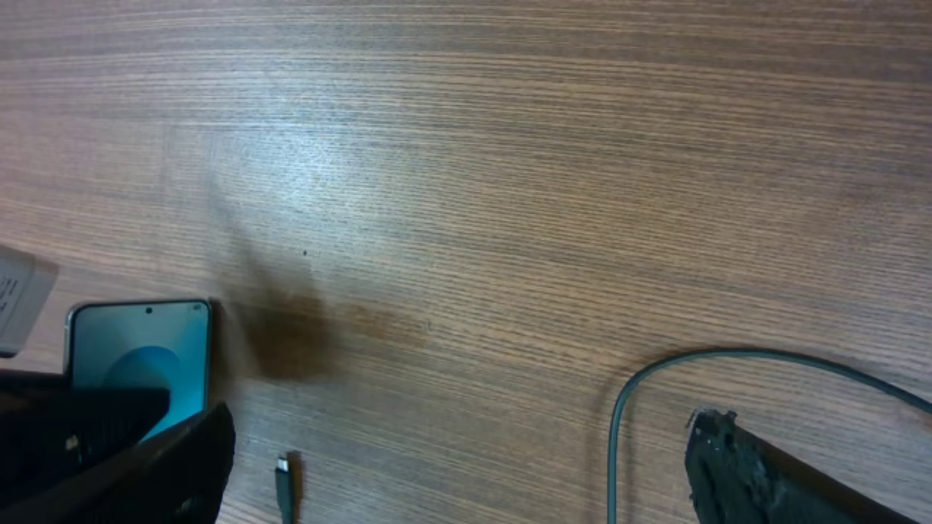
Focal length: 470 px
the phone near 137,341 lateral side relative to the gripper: Left
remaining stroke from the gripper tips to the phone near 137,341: 130 mm
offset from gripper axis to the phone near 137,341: Left 168 mm, then down 67 mm
